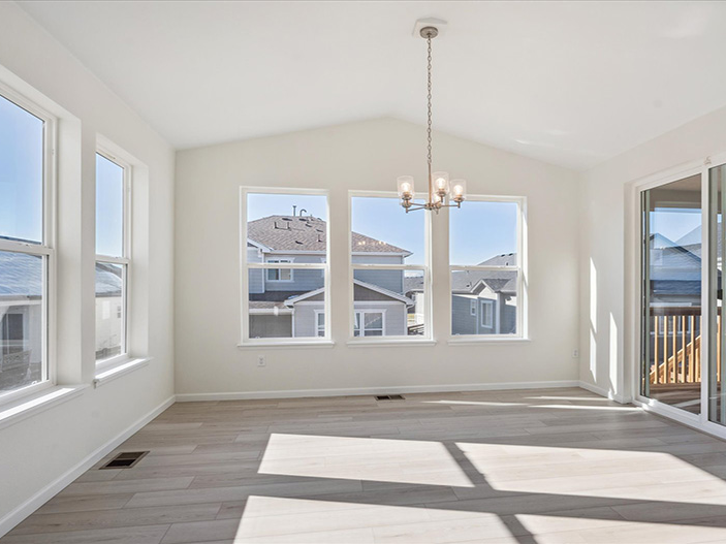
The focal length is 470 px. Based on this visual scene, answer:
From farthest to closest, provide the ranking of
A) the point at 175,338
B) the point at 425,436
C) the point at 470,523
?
the point at 175,338
the point at 425,436
the point at 470,523

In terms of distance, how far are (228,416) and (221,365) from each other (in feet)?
2.48

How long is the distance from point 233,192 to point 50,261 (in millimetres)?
2238

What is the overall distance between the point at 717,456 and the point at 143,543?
361cm

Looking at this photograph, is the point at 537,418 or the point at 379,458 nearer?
the point at 379,458

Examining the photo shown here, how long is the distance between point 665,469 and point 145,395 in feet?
13.5

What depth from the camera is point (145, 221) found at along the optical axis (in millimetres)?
4297

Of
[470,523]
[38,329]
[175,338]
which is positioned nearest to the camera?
[470,523]

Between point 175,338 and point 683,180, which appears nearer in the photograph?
point 683,180

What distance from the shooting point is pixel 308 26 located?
3.18 metres

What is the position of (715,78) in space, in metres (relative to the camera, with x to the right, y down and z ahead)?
(2.44, -1.34, 3.05)

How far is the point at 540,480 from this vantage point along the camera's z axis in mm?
2828

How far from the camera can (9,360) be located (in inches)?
107

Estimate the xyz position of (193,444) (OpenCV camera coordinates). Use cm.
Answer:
(-129, 133, 371)

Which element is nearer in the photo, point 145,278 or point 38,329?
point 38,329

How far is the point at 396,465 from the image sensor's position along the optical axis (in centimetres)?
315

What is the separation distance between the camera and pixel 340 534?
231cm

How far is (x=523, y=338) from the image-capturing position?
539cm

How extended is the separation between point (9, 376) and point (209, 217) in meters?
2.63

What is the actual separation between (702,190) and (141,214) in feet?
15.8

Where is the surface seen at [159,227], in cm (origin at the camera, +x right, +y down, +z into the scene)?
(-191, -42, 459)

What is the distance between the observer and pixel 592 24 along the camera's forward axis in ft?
9.28

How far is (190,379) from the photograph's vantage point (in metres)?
5.06
